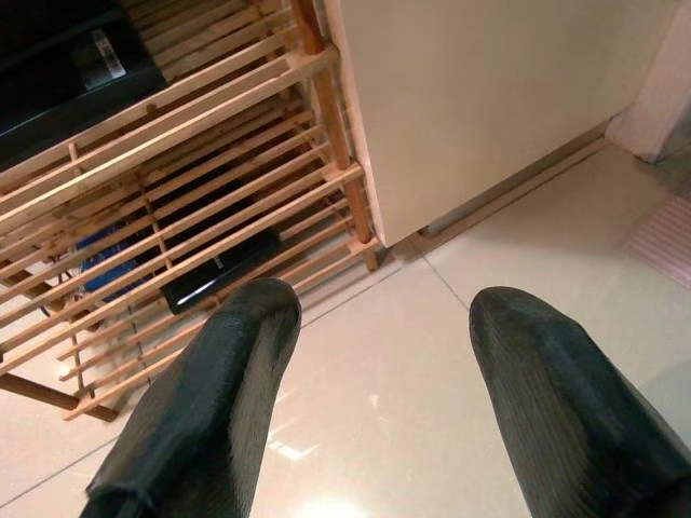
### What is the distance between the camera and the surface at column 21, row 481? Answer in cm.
78.5 centimeters

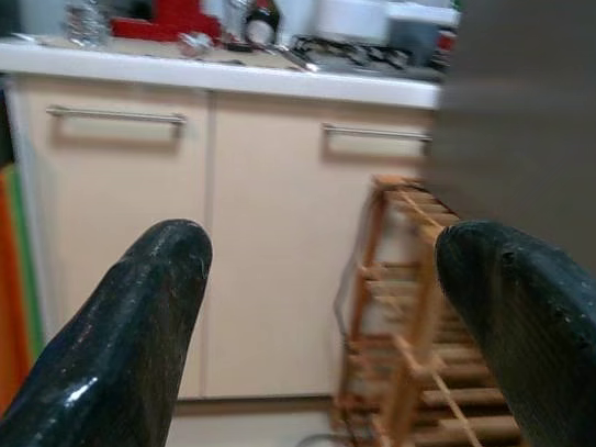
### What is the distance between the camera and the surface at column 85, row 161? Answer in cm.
68.2 centimeters

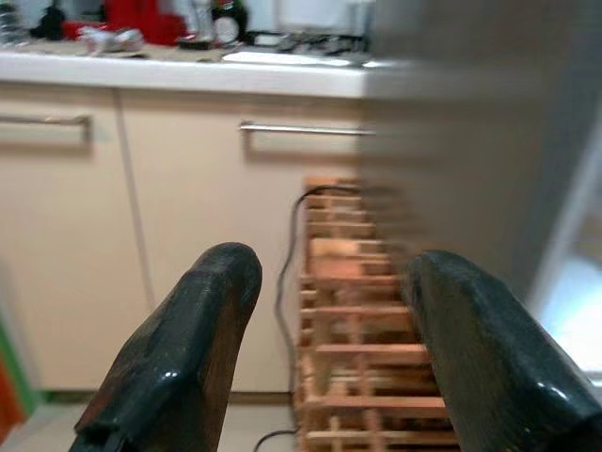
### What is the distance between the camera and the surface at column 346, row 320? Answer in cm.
31.9 centimeters

